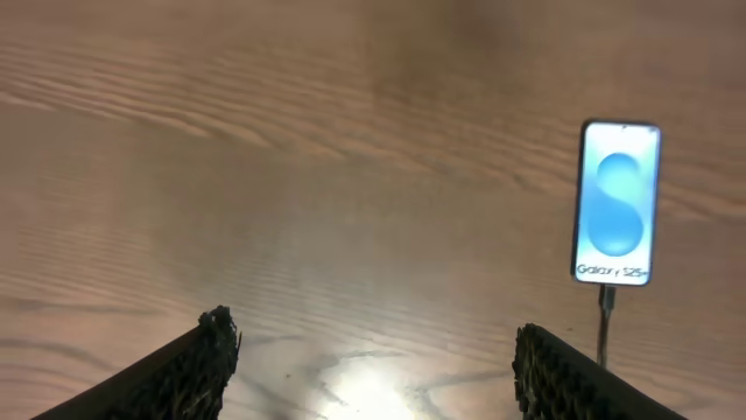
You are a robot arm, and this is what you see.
In which direction and by how much should the end effector translate sideways to align with the connector at pixel (606, 296)?
Answer: Right: 230 mm.
In gripper-forward terms, how far away is the connector at pixel (606, 296) from the tips?
Answer: 228 mm.
